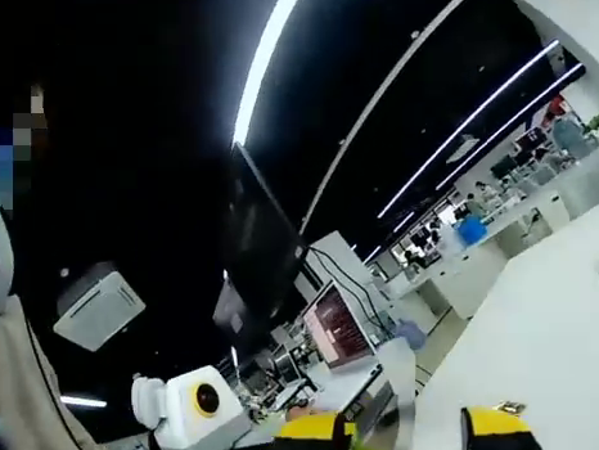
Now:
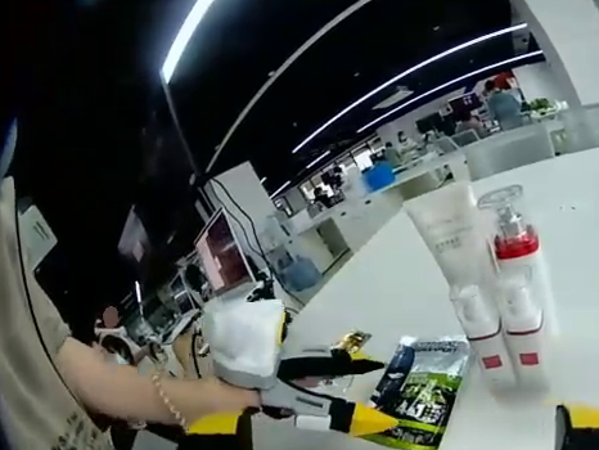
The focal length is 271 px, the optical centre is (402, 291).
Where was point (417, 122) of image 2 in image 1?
[491, 169]
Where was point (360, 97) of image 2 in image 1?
[432, 153]
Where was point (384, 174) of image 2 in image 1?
[475, 227]
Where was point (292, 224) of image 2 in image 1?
[390, 288]
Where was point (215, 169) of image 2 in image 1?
[305, 240]
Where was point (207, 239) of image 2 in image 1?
[316, 312]
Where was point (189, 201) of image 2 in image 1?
[295, 274]
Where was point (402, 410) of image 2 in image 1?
out of view
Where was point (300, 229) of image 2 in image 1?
[400, 293]
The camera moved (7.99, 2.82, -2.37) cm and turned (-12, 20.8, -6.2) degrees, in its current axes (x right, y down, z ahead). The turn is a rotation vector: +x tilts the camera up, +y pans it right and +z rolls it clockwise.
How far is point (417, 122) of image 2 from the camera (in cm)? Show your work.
Match in image 1: (491, 169)
Lens distortion: too large to triangulate
Estimated depth ≈ 463.2 cm
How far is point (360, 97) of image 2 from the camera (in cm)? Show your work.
Match in image 1: (432, 153)
Lens distortion: too large to triangulate
Estimated depth ≈ 391.6 cm
